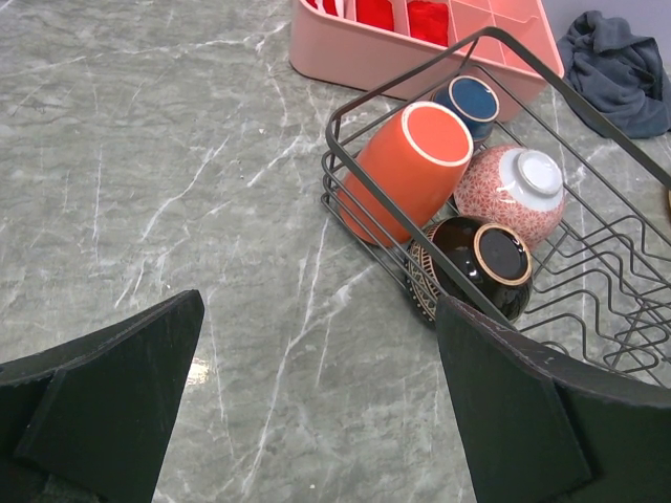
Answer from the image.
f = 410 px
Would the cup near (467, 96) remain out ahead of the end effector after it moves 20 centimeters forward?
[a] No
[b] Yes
[b] Yes
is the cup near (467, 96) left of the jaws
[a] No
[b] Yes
[a] No
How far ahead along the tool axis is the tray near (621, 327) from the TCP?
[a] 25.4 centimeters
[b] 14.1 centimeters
[b] 14.1 centimeters
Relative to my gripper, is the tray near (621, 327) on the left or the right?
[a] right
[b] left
[a] right
